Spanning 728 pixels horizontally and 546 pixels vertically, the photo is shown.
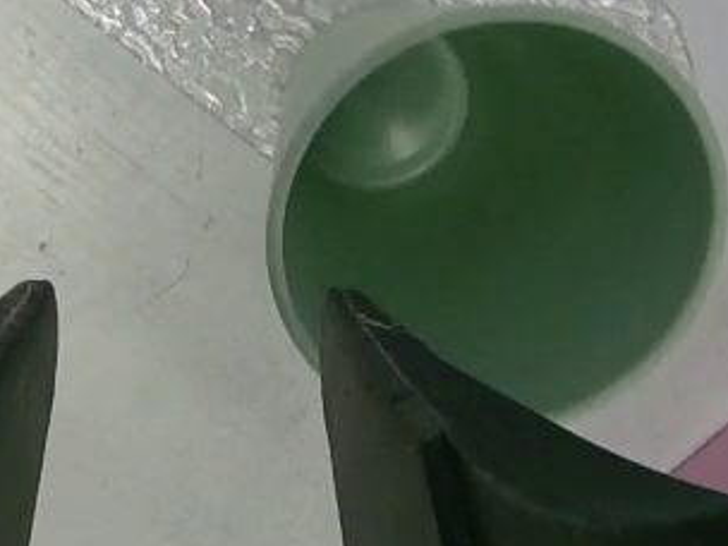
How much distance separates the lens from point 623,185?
0.214 metres

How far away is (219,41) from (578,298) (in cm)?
13.9

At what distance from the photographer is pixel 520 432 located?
0.091 meters

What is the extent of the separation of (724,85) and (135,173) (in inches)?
7.58

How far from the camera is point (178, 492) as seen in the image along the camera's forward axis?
1.154ft

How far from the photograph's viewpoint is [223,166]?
306mm

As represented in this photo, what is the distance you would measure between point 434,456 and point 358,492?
3.8 cm

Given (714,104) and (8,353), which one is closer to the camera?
(8,353)

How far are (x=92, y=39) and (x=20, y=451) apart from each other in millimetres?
197

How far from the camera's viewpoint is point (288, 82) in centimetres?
29.2

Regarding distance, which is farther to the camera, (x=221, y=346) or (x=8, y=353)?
(x=221, y=346)

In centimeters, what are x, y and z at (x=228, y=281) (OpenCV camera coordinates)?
(-4.6, 0.3, 32.2)

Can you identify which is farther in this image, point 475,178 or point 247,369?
point 247,369

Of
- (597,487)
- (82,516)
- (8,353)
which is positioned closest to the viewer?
(597,487)

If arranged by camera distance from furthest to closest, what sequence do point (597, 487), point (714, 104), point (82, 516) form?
point (82, 516), point (714, 104), point (597, 487)

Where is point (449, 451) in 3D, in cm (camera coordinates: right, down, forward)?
(0.7, 1.5, 8.5)

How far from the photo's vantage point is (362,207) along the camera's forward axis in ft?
1.001

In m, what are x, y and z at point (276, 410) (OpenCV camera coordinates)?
(-0.032, 0.049, 0.344)

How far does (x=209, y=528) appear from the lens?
360 millimetres

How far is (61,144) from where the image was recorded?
0.295 m

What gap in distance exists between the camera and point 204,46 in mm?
290

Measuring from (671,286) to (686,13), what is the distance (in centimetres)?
14.3

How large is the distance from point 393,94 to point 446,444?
0.228 m
